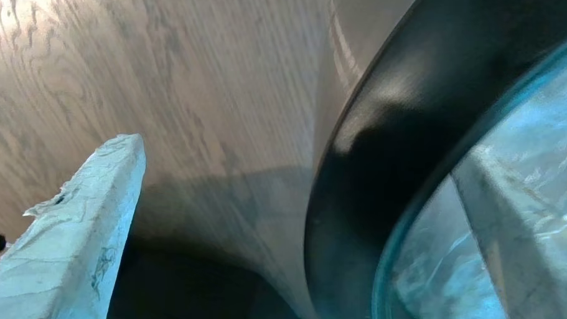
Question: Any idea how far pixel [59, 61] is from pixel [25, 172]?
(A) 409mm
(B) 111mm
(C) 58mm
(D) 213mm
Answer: D

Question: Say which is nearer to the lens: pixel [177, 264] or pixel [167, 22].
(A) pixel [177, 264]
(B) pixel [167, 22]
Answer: B

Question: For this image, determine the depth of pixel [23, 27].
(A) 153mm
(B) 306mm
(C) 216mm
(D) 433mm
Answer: D

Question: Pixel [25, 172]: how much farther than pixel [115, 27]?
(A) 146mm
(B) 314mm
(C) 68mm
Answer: A

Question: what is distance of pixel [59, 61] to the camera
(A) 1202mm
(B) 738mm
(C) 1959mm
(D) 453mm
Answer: D

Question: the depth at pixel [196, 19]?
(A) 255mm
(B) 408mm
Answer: B

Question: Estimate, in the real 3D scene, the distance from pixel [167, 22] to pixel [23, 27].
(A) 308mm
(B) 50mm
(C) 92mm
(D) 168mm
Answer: D

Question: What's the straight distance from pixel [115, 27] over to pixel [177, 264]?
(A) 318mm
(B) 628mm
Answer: A

